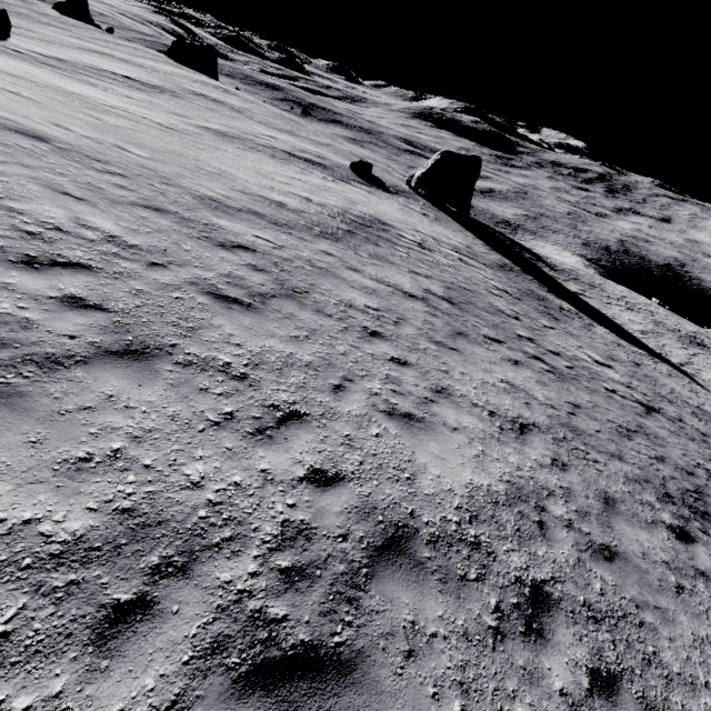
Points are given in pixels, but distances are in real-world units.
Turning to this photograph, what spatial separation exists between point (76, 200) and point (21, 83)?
51.8 feet

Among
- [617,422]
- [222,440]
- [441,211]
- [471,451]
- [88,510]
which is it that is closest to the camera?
[88,510]

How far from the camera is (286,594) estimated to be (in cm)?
336

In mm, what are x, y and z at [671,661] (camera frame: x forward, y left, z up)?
(5047, -4487, -4345)

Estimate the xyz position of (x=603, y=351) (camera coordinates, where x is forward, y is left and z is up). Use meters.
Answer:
(20.00, -13.97, 0.22)

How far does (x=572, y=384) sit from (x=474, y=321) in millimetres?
4052

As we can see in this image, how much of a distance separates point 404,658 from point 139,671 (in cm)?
233

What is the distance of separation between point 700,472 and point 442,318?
980 cm

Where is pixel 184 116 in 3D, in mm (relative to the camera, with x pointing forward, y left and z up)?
(28469, 13656, 19172)

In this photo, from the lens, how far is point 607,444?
989 cm

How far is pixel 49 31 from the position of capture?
5803 centimetres

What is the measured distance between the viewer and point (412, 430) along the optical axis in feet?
20.9

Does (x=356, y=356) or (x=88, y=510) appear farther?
(x=356, y=356)

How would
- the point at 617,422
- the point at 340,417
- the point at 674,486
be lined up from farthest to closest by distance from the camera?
the point at 617,422 → the point at 674,486 → the point at 340,417

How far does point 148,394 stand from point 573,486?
804 cm

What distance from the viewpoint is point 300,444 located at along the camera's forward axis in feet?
16.0

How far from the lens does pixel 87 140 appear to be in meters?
11.3

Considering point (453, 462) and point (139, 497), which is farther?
point (453, 462)

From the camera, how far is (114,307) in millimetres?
5242

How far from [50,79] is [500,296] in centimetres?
2981

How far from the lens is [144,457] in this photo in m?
3.70

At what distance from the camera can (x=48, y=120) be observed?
11.3 meters
